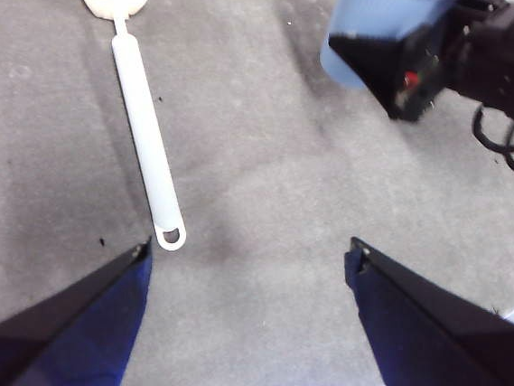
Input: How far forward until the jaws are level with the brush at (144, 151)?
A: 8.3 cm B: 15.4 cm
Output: B
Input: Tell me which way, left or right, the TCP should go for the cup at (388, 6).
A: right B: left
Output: A
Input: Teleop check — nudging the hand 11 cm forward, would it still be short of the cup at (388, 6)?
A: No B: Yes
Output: B
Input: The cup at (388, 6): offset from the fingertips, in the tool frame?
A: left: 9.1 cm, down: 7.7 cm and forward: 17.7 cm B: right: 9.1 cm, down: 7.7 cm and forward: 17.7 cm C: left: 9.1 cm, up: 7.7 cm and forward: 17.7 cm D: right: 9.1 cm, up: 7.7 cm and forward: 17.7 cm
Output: D
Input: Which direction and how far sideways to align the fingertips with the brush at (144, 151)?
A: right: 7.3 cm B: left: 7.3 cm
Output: B
